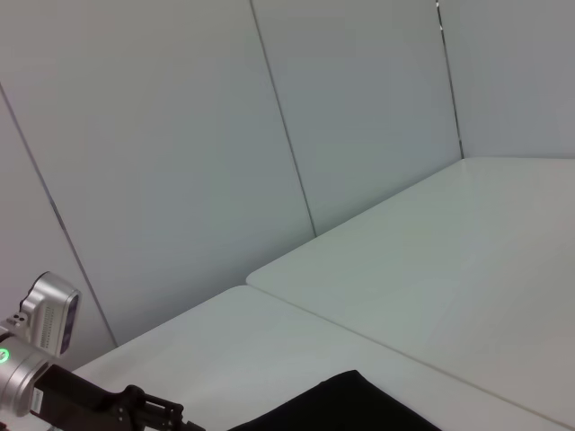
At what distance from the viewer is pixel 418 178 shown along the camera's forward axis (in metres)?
1.108

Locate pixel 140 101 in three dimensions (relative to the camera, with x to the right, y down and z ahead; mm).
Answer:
(-229, -174, 824)

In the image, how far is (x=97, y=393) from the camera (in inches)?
19.33

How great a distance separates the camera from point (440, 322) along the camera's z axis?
626 mm

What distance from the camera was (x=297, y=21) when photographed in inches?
36.20

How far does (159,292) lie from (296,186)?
300 mm

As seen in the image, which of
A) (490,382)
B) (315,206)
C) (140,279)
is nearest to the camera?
(490,382)

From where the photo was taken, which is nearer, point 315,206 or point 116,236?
point 116,236

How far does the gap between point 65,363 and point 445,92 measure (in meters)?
0.848

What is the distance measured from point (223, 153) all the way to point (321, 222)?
0.236m

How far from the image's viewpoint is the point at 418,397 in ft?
1.712

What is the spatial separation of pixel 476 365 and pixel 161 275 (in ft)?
1.736

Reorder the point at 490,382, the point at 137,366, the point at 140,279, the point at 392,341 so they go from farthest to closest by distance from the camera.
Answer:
the point at 140,279, the point at 137,366, the point at 392,341, the point at 490,382

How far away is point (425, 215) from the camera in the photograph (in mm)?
933

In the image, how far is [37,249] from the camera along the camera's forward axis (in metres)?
0.795

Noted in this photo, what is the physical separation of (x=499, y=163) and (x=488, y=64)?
18.9 cm

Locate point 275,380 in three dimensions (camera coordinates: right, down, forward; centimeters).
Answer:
(-2.0, 18.3, 61.3)

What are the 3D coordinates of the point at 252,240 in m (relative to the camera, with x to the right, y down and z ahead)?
(-0.072, 0.041, 0.955)

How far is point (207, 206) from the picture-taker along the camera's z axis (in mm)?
905

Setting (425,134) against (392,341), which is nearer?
(392,341)

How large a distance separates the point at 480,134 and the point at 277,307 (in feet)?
1.929

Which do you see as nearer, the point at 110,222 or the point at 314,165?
the point at 110,222

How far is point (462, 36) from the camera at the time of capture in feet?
3.381
